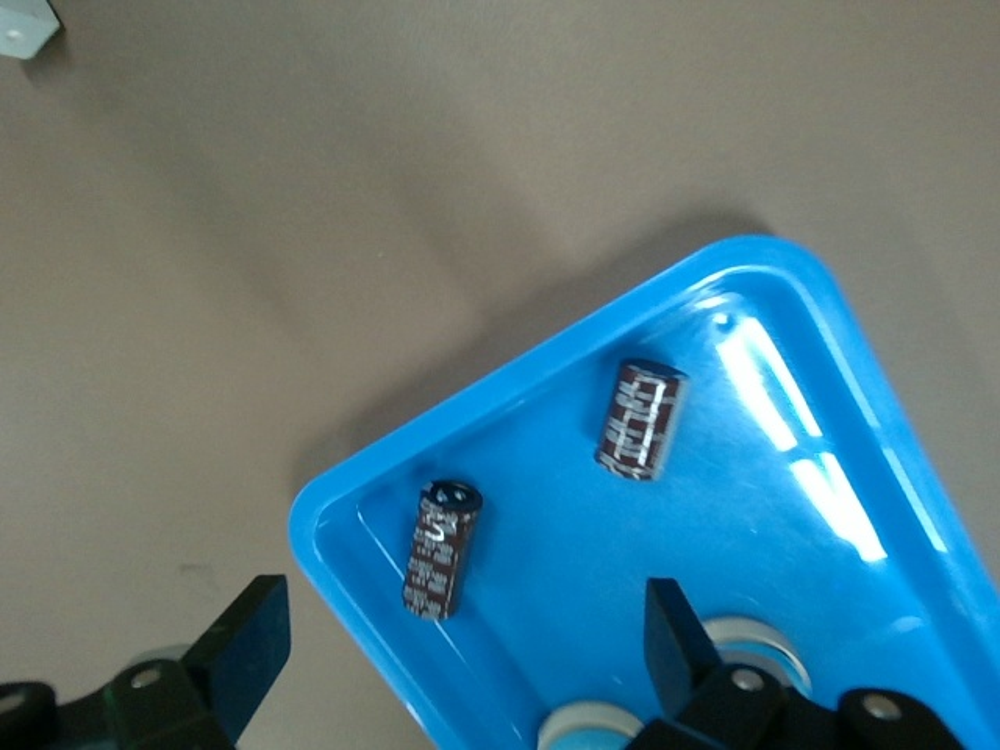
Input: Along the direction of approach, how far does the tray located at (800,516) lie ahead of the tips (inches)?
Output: Approximately 4.5in.
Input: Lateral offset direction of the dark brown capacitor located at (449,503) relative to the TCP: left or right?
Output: I'm going with left.
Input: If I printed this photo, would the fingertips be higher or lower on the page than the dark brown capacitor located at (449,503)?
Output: The fingertips are lower in the photo.
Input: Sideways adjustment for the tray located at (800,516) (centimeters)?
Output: For the tray located at (800,516): 14.6cm to the right.
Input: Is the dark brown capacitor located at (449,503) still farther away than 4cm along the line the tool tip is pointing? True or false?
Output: true
